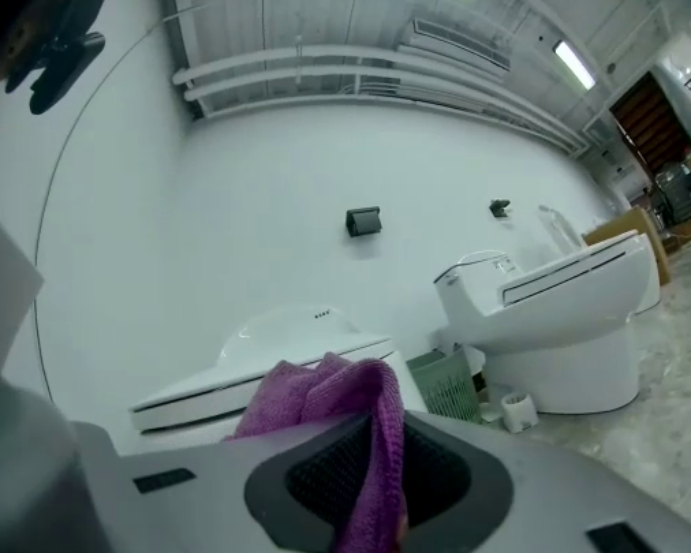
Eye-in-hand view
Q1. In this picture, how far from the camera is the surface at (317, 242)?
(A) 1.12 m
(B) 1.65 m
(C) 0.75 m
(D) 2.44 m
A1. (A) 1.12 m

Q2. In this picture, how far from the camera is the green basket near (444, 387)?
(A) 0.23 m
(B) 0.14 m
(C) 0.56 m
(D) 0.36 m
A2. (C) 0.56 m

Q3. In this picture, how far from the camera is the surface at (510, 231)?
(A) 0.80 m
(B) 2.14 m
(C) 1.31 m
A3. (C) 1.31 m

Q4. In this picture, how far from the camera is the surface at (522, 135)?
(A) 0.96 m
(B) 1.45 m
(C) 2.20 m
(D) 0.63 m
A4. (C) 2.20 m

